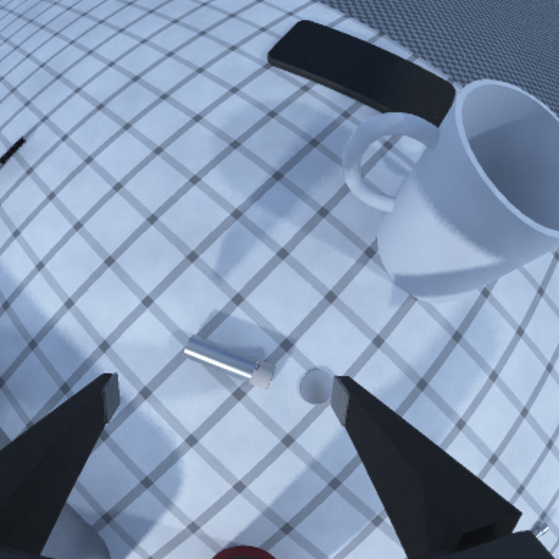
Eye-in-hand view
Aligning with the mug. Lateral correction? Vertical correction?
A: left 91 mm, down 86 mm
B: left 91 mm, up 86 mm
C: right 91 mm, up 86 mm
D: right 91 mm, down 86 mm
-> C
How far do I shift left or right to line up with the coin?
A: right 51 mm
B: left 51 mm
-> A
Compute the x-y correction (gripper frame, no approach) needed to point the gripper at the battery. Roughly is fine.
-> right 2 mm, up 1 mm
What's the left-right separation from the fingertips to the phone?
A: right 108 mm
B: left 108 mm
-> A
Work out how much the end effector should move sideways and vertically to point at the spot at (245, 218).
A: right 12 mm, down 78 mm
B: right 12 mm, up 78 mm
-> B
